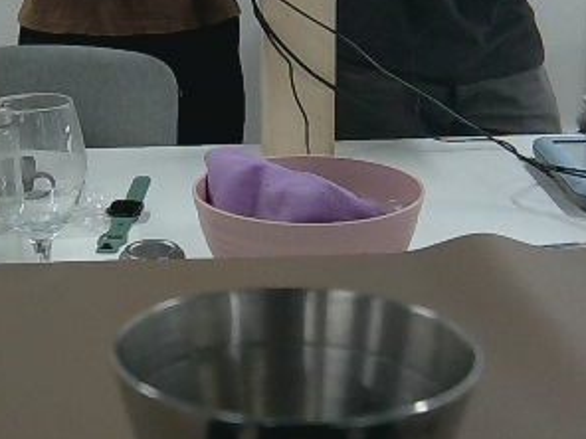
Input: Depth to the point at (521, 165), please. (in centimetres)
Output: Around 119.7 centimetres.
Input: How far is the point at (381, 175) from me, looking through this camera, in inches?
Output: 33.4 inches.
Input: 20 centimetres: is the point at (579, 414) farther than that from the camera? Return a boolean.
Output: True
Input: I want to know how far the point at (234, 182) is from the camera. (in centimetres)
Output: Maybe 79.4 centimetres.
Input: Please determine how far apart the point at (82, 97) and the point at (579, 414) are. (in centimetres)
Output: I get 100.3 centimetres.
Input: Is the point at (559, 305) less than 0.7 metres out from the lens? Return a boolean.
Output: True
